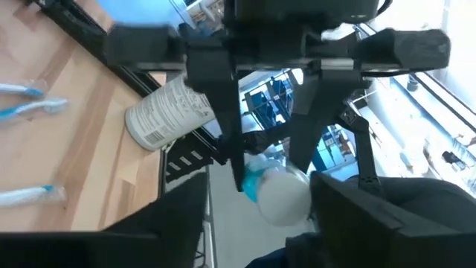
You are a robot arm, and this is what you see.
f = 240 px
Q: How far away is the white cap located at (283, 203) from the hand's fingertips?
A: 15 millimeters
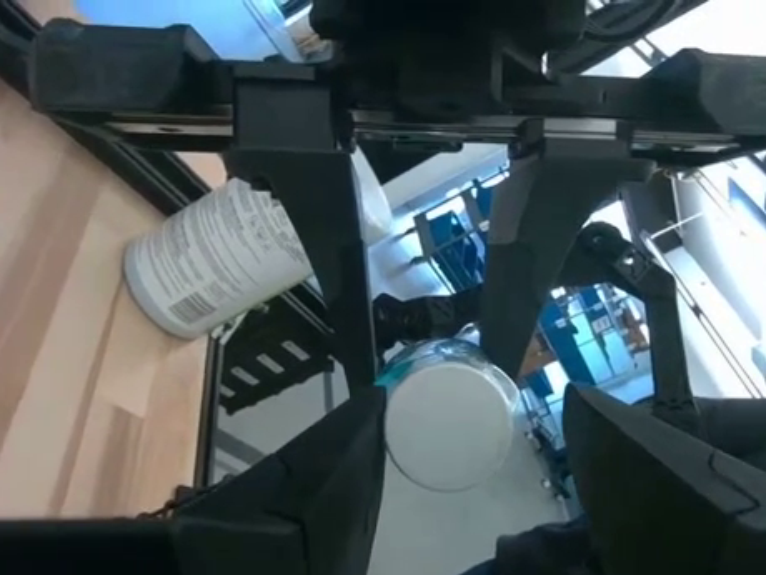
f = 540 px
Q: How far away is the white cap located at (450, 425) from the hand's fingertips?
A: 15 millimeters
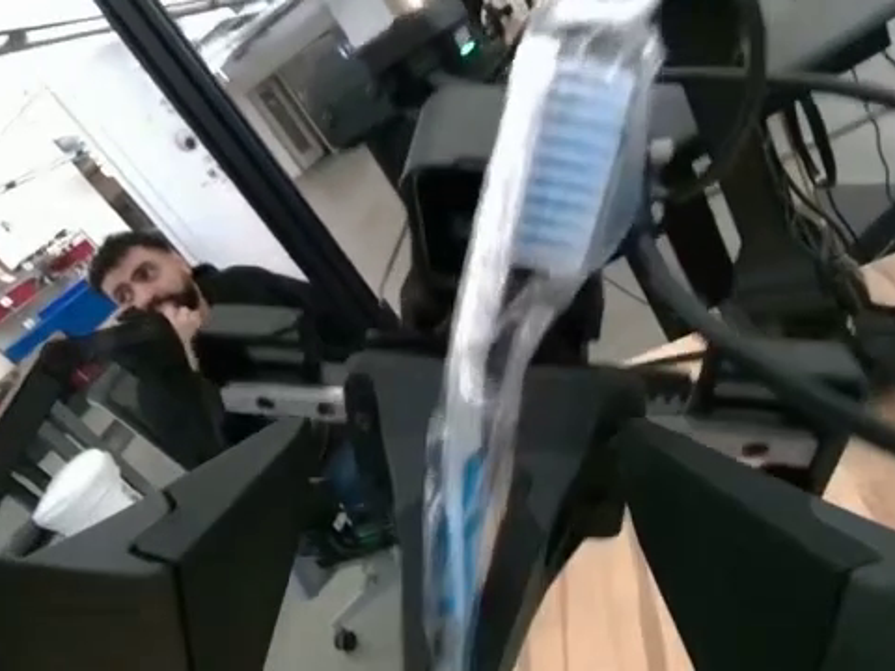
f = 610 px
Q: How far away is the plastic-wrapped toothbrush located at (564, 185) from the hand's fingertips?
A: 49 millimeters
